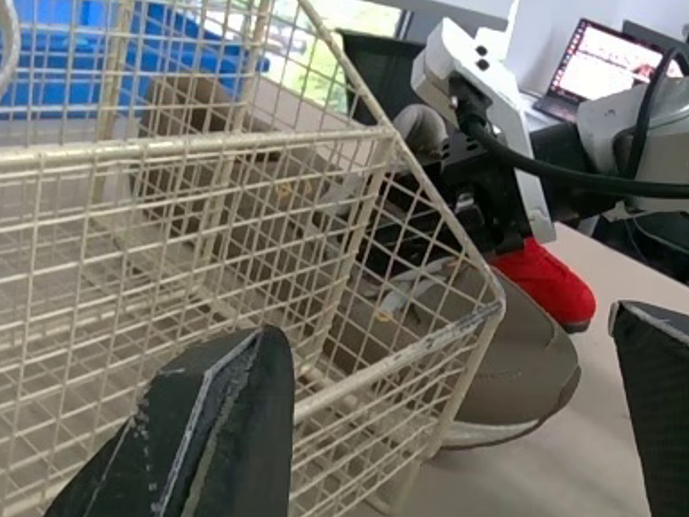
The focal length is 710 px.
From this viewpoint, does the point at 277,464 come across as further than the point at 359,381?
No

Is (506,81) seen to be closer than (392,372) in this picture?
No

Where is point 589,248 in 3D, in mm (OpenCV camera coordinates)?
(229, -9, 653)

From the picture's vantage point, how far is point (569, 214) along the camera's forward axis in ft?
1.08

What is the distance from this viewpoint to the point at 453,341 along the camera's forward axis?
0.25 metres

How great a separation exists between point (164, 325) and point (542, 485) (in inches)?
7.84

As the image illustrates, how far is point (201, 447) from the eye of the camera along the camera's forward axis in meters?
0.07

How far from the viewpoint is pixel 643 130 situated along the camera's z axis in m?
0.30

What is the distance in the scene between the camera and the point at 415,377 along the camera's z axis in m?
0.25

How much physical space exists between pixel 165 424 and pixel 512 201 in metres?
0.27

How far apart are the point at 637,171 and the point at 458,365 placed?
123 mm

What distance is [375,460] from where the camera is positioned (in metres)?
0.28

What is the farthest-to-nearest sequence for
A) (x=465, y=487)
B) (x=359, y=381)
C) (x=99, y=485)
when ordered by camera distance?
(x=465, y=487) → (x=359, y=381) → (x=99, y=485)

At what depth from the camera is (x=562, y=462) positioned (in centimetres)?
34.9

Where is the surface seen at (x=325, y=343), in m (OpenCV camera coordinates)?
(-0.008, 0.039, 0.325)

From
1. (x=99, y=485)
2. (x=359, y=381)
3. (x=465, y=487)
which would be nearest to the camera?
(x=99, y=485)

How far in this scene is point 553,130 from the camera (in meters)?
0.34

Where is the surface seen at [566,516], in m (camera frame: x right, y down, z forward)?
(0.103, 0.119, 0.317)

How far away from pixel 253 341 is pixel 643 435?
54 mm

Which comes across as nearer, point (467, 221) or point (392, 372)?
point (392, 372)

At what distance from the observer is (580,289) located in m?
0.43

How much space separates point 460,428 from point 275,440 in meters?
0.25

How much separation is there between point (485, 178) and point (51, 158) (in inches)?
7.97
